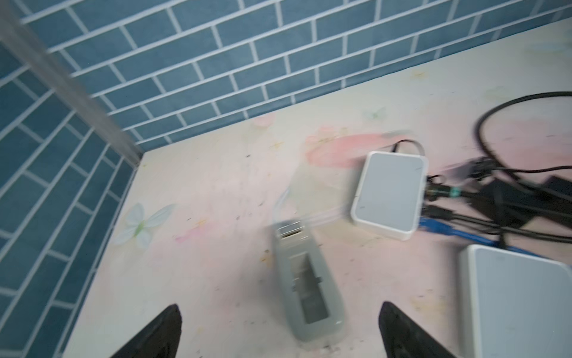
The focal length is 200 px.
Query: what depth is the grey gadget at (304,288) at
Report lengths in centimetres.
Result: The depth is 19.8 cm.
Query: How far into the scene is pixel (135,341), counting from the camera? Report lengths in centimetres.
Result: The depth is 7.2 cm.
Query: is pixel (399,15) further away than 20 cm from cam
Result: Yes
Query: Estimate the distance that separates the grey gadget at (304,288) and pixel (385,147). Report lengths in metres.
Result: My estimate is 0.259 m.
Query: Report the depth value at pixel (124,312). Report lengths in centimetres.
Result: Its depth is about 27.8 cm.
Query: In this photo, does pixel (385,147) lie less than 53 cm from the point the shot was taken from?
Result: Yes
